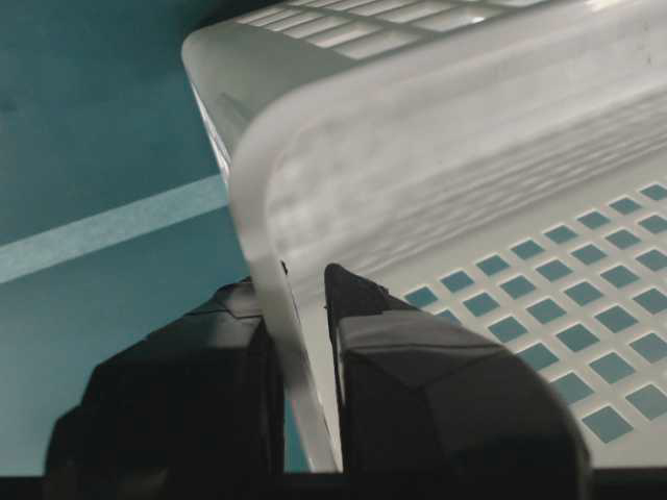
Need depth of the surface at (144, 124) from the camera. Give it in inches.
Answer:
8.3 in.
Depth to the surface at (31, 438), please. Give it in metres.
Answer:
0.254 m.
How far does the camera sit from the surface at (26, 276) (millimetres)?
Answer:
221 mm.
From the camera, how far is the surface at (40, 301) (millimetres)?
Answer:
229 mm.
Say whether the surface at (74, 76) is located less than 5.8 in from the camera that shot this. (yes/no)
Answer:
No.
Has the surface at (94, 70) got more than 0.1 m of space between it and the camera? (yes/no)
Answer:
Yes.
